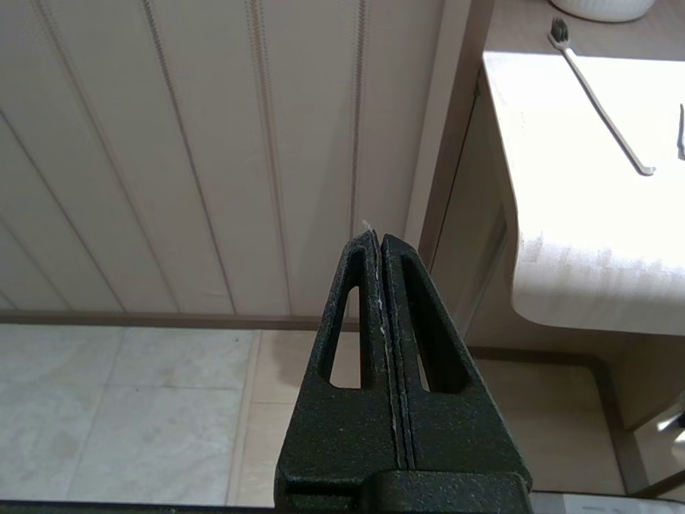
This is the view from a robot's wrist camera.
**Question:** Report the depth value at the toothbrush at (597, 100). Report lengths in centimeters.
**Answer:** 36.5

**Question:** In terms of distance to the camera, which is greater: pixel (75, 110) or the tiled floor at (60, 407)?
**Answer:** tiled floor at (60, 407)

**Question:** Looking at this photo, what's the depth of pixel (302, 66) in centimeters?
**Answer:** 57.1

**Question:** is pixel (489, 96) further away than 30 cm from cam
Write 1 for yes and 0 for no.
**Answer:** 1

